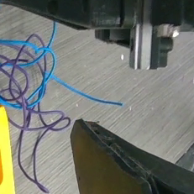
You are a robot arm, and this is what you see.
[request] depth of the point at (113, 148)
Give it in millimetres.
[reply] 113 millimetres, roughly.
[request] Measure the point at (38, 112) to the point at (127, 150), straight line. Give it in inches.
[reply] Around 7.7 inches.
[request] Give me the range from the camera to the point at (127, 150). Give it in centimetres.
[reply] 11.1 centimetres, roughly.
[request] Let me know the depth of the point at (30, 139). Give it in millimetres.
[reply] It's 300 millimetres away.
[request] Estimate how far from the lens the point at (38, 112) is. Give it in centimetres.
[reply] Close to 29.8 centimetres.
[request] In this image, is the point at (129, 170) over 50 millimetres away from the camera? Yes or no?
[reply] yes
